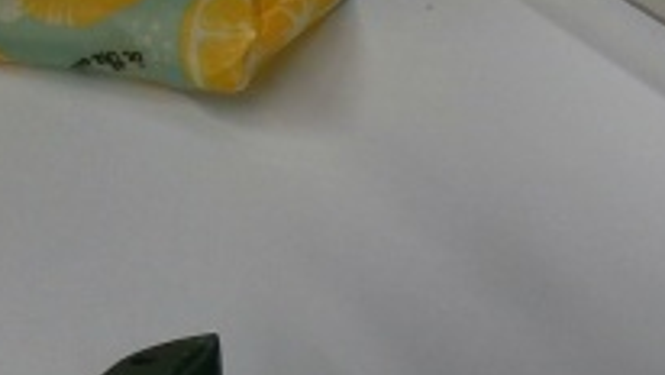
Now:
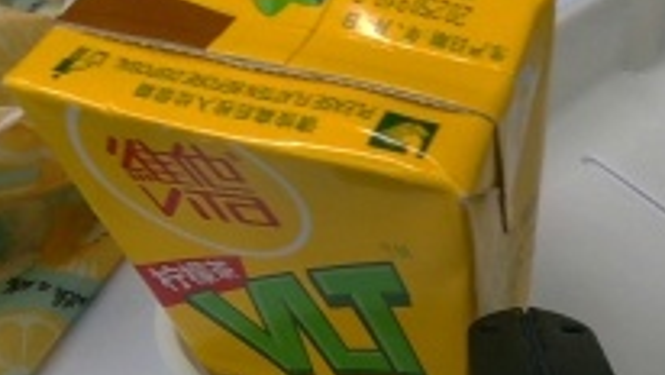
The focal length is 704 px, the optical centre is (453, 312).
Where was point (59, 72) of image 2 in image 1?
out of view
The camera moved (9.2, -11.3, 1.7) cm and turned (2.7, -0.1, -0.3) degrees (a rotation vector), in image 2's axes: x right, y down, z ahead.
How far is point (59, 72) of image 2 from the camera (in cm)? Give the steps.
Same point in image 1: out of view, so can't triangulate
Depth by eye ≈ 9.0 cm
